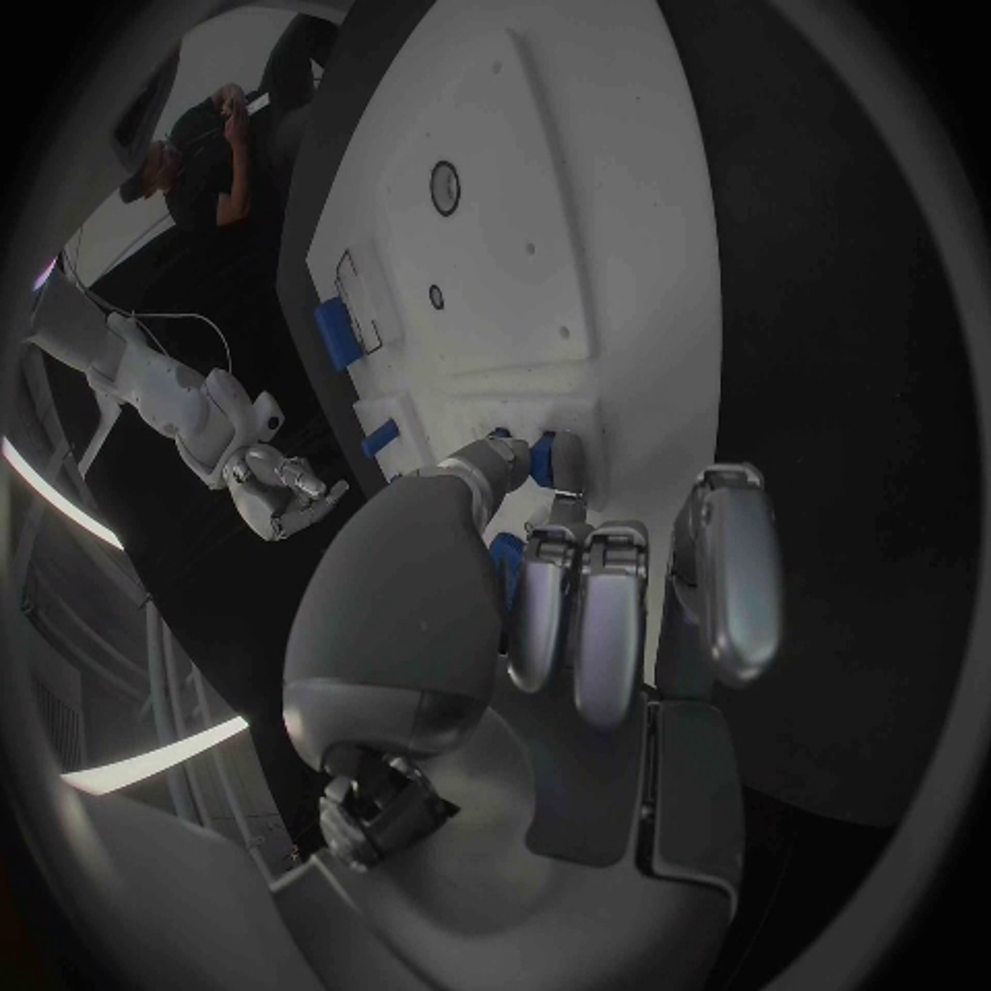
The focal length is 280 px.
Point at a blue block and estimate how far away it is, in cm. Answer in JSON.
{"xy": [341, 345], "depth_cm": 24.9}
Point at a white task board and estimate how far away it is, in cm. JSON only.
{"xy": [504, 267], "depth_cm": 10.7}
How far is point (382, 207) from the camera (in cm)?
14.4
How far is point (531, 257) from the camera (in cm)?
9.7
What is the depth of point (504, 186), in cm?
8.6
